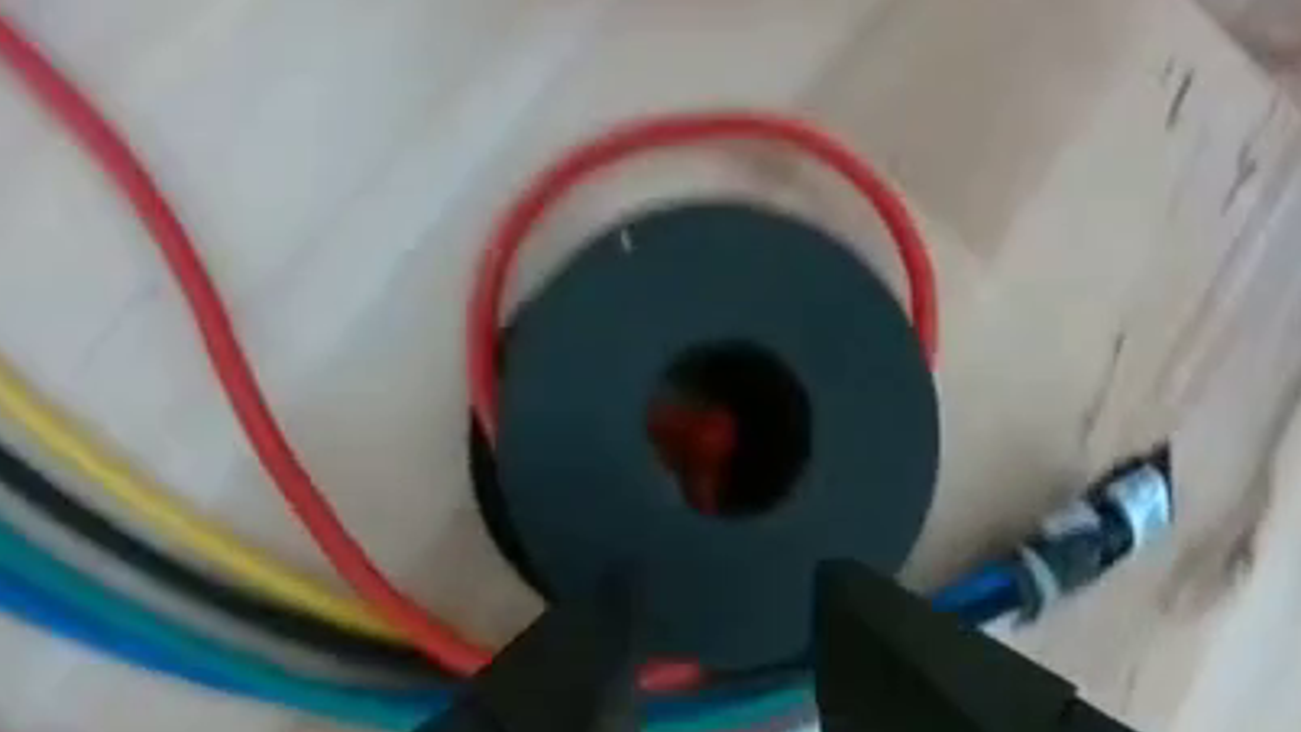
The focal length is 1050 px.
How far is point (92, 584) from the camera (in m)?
0.15
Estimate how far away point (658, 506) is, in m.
0.15
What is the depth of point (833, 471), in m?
0.16
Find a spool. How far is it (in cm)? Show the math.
Location: (713, 319)
Endpoints: (550, 599), (872, 276)
Span in pixels = √((872 − 550)² + (599 − 276)²) = 456 px
True span ≈ 6.9 cm
Depth = focal length × true span / span in pixels = 1050 × 6.9 / 456 = 15.9 cm
